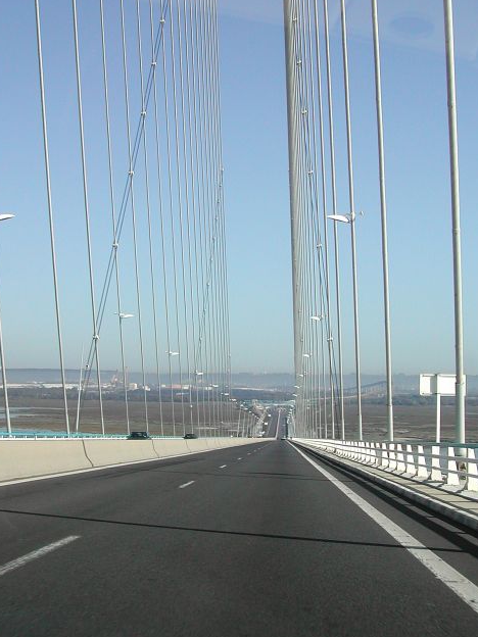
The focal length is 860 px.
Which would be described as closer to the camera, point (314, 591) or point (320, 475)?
point (314, 591)

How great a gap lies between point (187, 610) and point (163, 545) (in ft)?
9.64

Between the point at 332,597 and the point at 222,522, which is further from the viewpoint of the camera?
the point at 222,522

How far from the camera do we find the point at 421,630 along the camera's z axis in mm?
5325

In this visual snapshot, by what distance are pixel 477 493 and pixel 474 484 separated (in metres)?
0.45

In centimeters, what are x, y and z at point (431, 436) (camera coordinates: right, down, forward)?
(861, 527, 3896)

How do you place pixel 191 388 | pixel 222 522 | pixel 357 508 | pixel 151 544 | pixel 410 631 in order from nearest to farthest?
pixel 410 631
pixel 151 544
pixel 222 522
pixel 357 508
pixel 191 388

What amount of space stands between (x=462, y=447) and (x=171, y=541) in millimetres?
6081

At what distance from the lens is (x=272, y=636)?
5059 mm

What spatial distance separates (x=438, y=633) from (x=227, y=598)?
1544mm

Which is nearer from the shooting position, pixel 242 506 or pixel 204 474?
pixel 242 506

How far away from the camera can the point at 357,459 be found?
31.0 metres

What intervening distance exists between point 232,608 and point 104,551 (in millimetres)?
2700

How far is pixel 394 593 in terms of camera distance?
253 inches

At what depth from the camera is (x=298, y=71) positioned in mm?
60368

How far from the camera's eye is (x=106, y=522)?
10.5m

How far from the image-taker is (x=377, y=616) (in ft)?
18.7

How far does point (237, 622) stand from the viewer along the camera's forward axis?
5422 mm

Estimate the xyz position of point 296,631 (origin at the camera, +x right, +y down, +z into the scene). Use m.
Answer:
(0.34, 1.86, 5.21)

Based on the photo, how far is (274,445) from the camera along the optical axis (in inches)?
2813

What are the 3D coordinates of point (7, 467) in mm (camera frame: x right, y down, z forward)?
(-4596, 2949, 17190)

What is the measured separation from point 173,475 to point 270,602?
14601mm

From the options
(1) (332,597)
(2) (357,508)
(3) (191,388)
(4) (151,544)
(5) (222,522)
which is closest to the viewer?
(1) (332,597)
